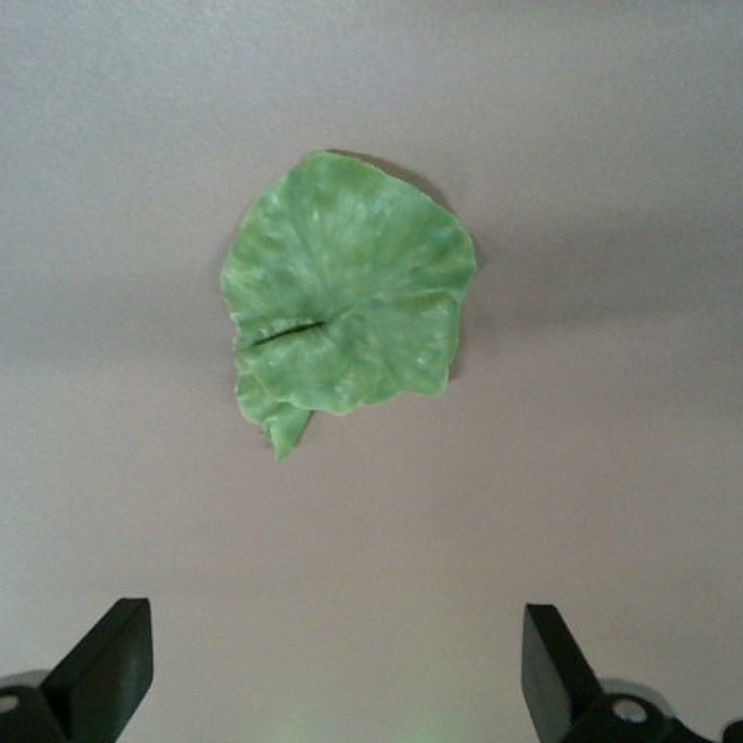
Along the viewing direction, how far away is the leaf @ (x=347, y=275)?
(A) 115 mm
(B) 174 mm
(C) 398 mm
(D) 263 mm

D

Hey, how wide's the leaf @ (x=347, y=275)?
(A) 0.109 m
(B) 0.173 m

A

